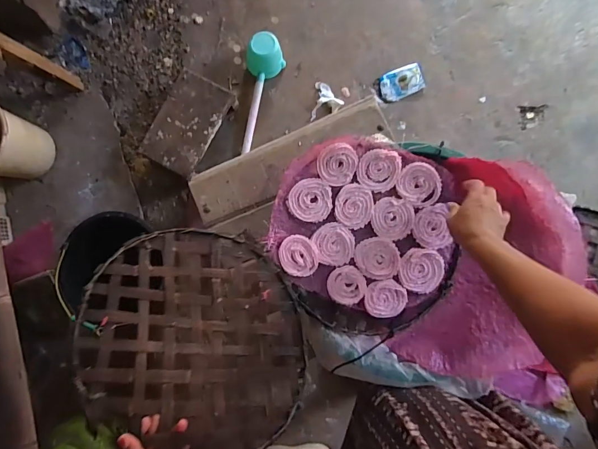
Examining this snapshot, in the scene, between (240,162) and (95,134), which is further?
(95,134)

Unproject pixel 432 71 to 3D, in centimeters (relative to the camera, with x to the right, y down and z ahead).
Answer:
(42.5, -49.6, 124.6)

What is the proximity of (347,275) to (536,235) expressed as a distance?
1.113ft

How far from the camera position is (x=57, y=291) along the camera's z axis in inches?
39.90

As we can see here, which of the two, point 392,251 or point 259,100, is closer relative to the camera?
point 392,251

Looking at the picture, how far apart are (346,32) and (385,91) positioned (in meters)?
0.245

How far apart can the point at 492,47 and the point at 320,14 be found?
0.563 m

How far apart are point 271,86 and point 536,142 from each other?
0.870 m

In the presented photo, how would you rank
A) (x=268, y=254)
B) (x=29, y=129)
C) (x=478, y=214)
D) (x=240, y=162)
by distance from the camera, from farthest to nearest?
1. (x=29, y=129)
2. (x=240, y=162)
3. (x=268, y=254)
4. (x=478, y=214)

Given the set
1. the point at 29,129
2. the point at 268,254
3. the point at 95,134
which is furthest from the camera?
the point at 95,134

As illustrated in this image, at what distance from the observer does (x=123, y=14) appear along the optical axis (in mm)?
1325

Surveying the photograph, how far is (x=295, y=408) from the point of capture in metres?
0.564

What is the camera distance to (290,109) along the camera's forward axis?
1267mm

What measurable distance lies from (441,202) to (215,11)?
1.081 metres

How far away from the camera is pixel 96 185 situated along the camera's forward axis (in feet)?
4.238

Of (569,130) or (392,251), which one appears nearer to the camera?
(392,251)

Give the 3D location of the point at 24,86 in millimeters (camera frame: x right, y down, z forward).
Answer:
(-1079, -542, 1334)

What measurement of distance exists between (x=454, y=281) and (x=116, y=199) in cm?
113.3

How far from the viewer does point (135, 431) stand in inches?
17.96

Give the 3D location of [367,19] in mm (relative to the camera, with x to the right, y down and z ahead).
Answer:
(225, -686, 1264)

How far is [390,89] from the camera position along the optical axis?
1247 millimetres

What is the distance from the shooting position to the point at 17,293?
1125 millimetres

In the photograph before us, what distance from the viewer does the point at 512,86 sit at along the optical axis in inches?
48.63
